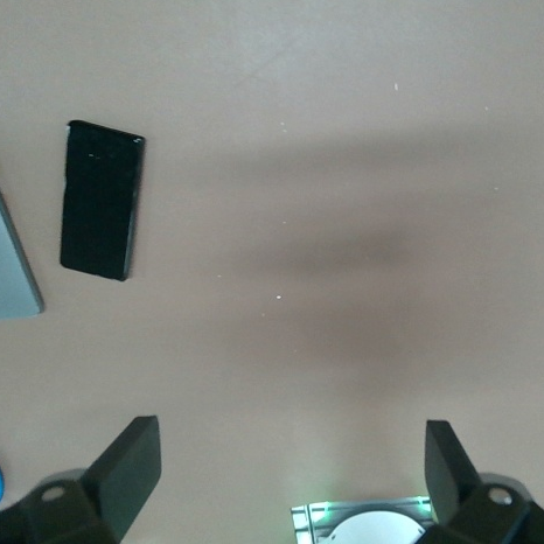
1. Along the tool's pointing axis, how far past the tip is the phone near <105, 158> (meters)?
It's 0.293m.
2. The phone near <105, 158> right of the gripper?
nope
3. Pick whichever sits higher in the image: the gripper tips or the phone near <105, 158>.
In the image, the phone near <105, 158> appears higher than the gripper tips.
